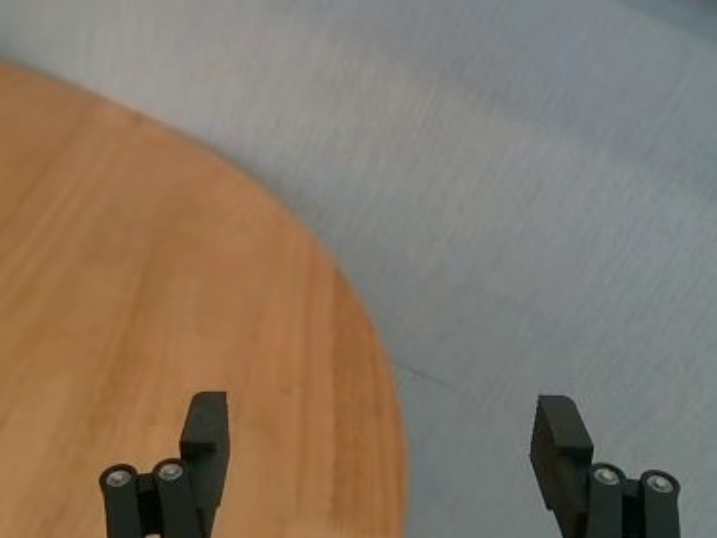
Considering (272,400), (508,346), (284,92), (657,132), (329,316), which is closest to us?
(272,400)

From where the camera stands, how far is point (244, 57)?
54.5 centimetres

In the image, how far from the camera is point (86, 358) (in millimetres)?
352

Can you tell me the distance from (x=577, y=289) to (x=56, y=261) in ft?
1.21

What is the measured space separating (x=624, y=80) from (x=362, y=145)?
0.613 feet

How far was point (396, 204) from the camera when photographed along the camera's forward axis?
1.877 feet

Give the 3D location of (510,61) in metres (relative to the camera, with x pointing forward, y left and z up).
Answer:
(0.503, -0.103, 0.141)

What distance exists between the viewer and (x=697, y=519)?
2.103 feet

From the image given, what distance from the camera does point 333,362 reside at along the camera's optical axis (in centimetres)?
41.5

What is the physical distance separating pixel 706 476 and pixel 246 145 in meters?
0.45

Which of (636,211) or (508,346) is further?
(508,346)

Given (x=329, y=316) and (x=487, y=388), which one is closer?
(x=329, y=316)

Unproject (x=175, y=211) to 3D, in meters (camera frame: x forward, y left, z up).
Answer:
(0.483, 0.119, 0.037)

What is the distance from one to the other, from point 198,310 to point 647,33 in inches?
12.96

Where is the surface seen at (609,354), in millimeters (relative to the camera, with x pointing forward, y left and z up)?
(589, -193, -65)

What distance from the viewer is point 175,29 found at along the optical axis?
54.6 cm

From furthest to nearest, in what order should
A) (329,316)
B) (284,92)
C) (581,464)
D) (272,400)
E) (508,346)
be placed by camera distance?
(508,346) > (284,92) > (329,316) > (272,400) > (581,464)

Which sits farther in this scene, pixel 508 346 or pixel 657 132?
pixel 508 346

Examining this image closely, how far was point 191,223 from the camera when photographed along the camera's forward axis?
0.48 metres

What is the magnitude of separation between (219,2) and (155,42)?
63 millimetres

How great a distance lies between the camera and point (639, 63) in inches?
19.10

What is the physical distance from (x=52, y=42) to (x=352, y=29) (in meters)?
0.25

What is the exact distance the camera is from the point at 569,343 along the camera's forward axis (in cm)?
59.2
